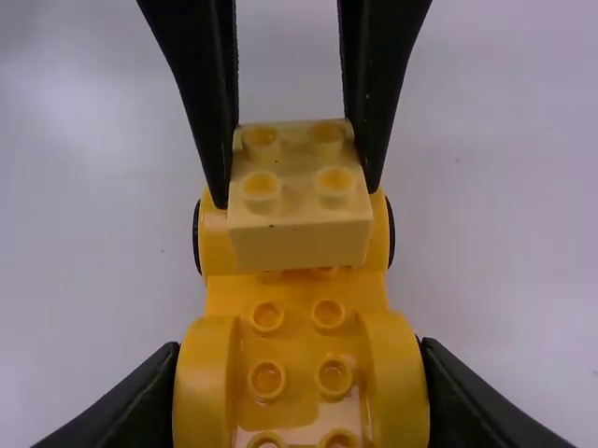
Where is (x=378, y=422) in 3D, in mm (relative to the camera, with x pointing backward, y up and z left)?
(-76, -41, -17)

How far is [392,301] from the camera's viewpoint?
12.2 centimetres

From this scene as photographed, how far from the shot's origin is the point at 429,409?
75 mm

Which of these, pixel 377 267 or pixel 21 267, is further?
pixel 21 267

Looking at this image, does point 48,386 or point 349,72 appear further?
point 48,386

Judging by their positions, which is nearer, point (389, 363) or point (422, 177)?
point (389, 363)

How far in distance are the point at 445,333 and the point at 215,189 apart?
0.272ft

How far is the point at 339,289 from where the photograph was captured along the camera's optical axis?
103mm

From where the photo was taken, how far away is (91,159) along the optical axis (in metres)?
0.168

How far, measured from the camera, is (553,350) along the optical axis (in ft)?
0.365

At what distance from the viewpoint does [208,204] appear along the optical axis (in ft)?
0.354

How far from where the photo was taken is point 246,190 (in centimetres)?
8.7

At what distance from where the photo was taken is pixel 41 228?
0.145 metres

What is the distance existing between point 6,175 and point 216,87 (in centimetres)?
14.6

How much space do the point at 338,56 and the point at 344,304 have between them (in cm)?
17.0

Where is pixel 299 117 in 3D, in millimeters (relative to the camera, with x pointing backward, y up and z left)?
(-183, 55, 0)

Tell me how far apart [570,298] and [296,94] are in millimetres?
151

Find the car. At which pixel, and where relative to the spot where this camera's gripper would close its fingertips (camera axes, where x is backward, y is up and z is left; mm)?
[299,347], offset (1, 4, 1)
